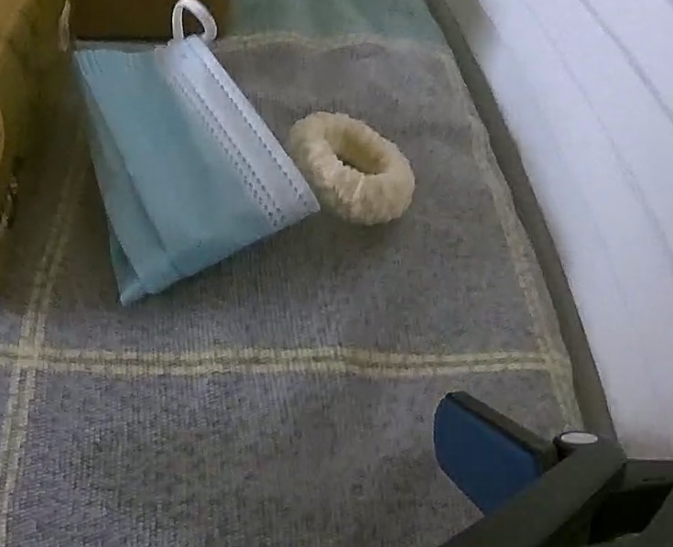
<question>How far is the surface at (24, 419) from me, looking through this camera in meters?</question>
<answer>0.154 metres.</answer>
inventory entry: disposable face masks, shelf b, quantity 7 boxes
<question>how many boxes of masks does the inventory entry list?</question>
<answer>7 boxes</answer>
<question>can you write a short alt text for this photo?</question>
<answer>a folded face mask and a fluffy ring lie on checked fabric, with part of a gripper in the corner.</answer>
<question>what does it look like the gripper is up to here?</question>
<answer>it seems to be getting ready to pick up the mask or the fluffy ring, though it isn't holding either one yet.</answer>
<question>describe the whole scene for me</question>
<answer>a light blue face mask and a fluffy cream ring are lying next to each other on grey fabric with pale yellow lines. there's something white along the right side, and a dark gripper with a blue pad pokes in at the bottom right.</answer>
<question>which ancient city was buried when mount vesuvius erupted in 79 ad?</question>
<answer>pompeii</answer>
